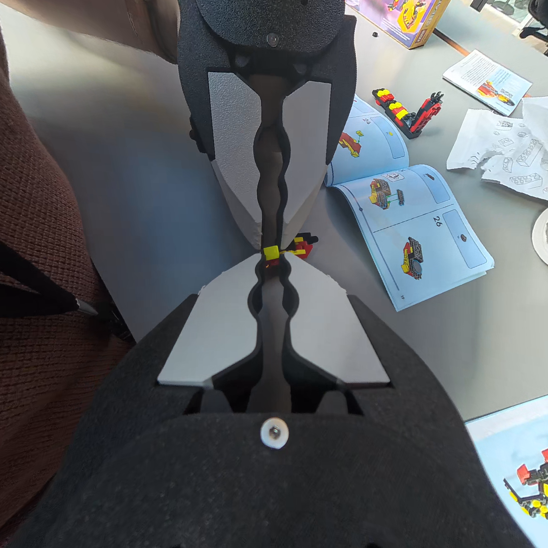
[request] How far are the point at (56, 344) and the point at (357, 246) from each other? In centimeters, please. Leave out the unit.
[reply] 21.8
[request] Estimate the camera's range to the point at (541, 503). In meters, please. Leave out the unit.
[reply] 0.144
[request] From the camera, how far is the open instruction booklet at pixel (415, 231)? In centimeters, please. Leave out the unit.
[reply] 20.1
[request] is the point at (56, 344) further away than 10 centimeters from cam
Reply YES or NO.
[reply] YES
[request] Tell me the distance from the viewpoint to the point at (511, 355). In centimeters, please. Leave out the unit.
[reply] 18.0
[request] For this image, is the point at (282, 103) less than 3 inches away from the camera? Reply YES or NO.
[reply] NO
